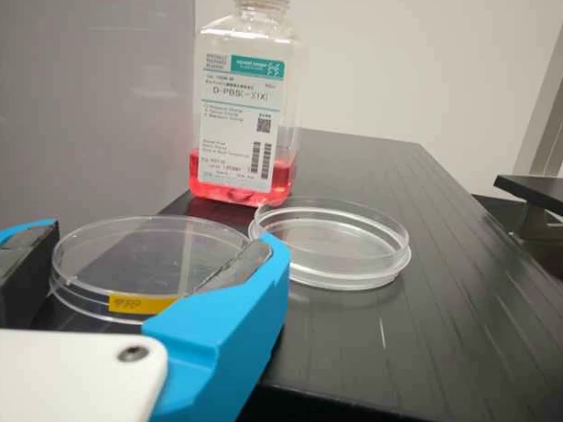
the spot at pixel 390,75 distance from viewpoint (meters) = 1.103
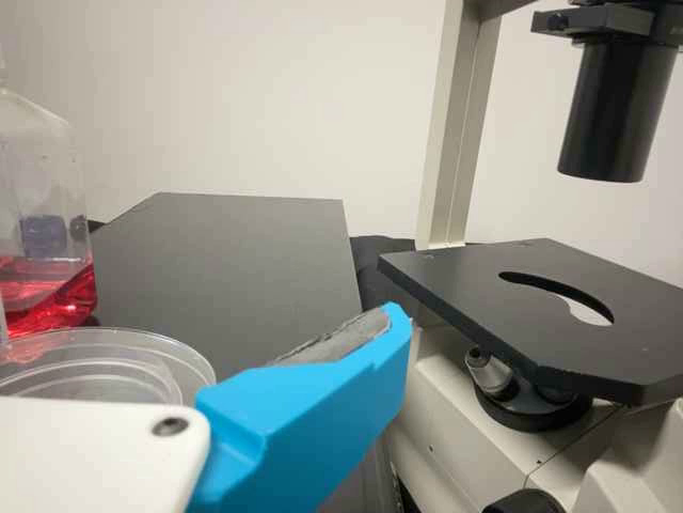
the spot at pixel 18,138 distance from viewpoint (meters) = 0.220
